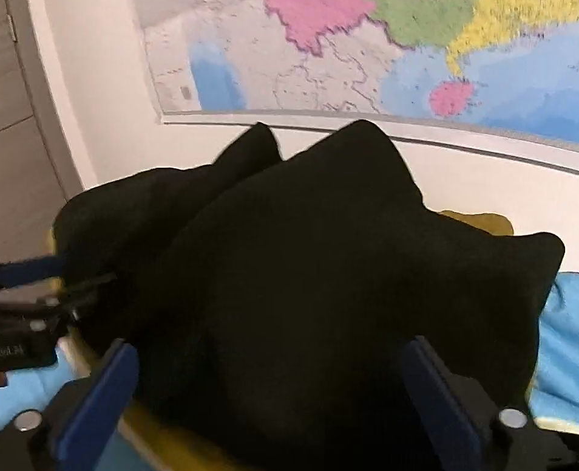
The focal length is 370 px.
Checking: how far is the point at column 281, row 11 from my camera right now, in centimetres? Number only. 31.4
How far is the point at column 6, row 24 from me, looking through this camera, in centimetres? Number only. 82.4
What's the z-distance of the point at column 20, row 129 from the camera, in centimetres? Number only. 97.6
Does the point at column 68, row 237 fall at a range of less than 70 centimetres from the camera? yes
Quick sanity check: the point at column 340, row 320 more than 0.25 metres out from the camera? no
